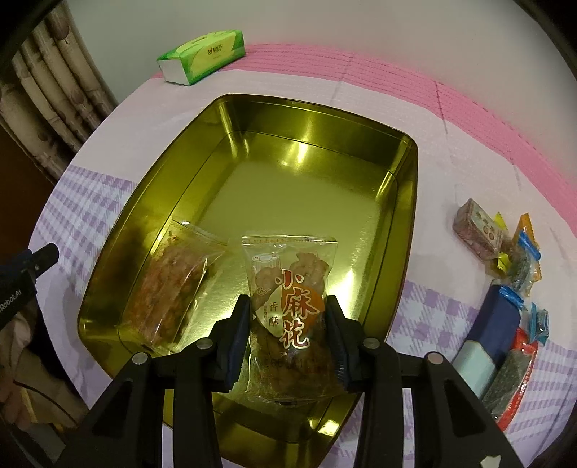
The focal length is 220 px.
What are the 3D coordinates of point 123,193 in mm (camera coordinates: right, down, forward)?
(-180, -54, 190)

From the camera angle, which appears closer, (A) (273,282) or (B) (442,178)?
(A) (273,282)

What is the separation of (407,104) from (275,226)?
0.258m

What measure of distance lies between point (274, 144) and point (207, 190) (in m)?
0.078

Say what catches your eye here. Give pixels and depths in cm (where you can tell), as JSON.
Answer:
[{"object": "green tissue pack", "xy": [202, 56]}, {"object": "gold tin", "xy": [408, 202], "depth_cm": 12.7}, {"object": "clear snack packet", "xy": [288, 303]}]

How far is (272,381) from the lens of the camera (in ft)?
0.302

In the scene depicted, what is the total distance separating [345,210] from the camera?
169 millimetres

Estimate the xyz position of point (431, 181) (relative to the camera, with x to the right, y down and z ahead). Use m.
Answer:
(0.142, -0.061, 0.180)

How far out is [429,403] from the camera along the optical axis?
46mm

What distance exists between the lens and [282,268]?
0.112 meters

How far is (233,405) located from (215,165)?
20.1cm

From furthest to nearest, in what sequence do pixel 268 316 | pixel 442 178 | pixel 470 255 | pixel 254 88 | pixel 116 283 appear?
pixel 254 88
pixel 442 178
pixel 470 255
pixel 116 283
pixel 268 316

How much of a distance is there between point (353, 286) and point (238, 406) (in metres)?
0.118

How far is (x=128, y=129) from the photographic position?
0.795 feet

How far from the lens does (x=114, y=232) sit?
12.0 cm

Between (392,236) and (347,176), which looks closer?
(392,236)

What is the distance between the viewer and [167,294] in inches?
5.34

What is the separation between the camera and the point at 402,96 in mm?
236
